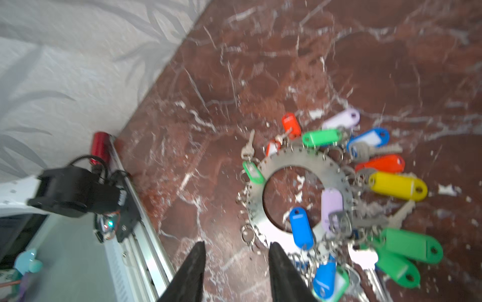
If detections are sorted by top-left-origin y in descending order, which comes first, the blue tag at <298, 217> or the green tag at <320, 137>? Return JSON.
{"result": "the blue tag"}
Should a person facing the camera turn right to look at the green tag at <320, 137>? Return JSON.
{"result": "no"}
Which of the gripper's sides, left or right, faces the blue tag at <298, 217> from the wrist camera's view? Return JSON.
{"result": "right"}
